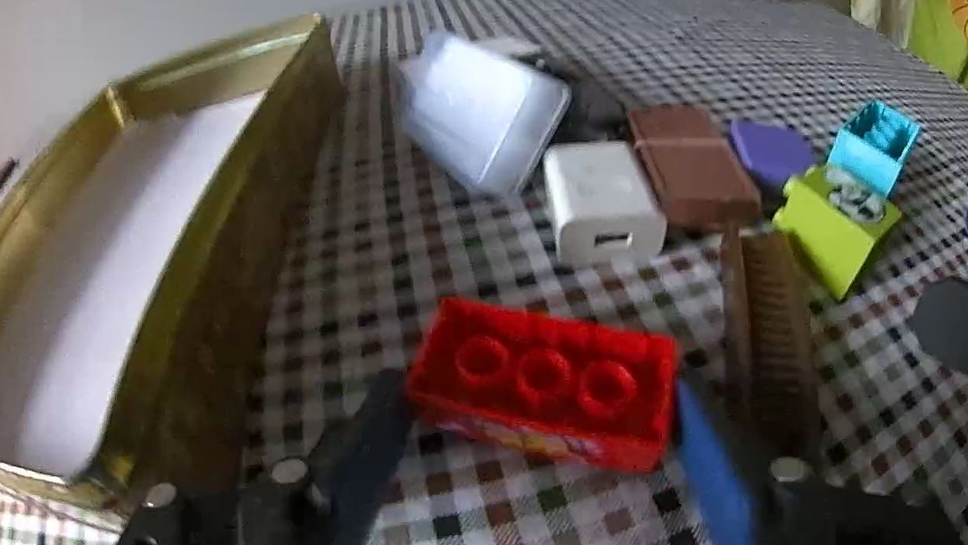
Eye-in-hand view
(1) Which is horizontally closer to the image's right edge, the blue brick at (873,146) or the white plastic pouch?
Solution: the blue brick
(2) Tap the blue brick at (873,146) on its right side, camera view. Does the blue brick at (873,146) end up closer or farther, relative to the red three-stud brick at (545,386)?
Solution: closer
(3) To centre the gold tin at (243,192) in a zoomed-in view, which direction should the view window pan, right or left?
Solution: left
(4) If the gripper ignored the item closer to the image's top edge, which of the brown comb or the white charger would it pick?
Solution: the brown comb
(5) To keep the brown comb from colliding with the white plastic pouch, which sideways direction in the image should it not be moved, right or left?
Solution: left
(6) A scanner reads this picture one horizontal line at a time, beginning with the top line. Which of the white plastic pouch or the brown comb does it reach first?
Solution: the white plastic pouch
